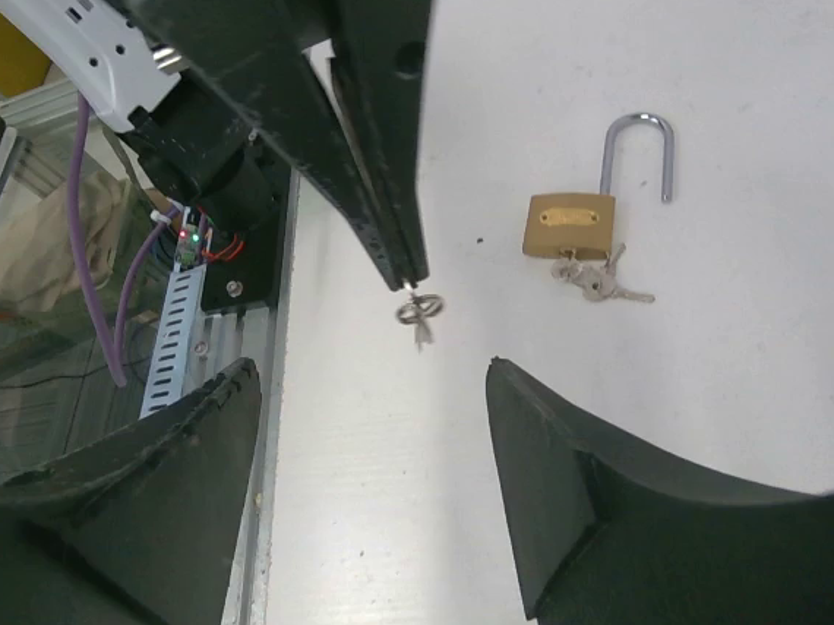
- forward TCP travel left to the padlock near x=568, y=223: 20.4cm
- the padlock near x=568, y=223 lateral position vs fingertips: 12.8cm right
